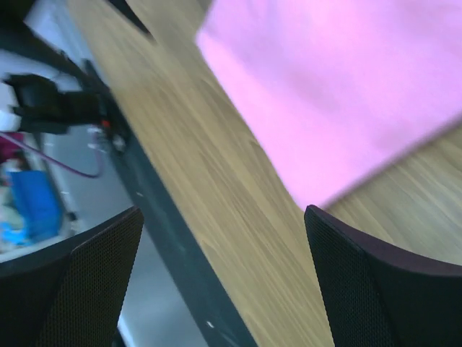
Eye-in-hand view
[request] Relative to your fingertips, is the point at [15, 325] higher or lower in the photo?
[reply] lower
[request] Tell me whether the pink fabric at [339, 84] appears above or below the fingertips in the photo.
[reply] above
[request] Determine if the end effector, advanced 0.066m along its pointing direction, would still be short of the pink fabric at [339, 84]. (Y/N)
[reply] Y
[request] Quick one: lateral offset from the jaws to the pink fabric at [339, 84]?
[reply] 0.087m to the right
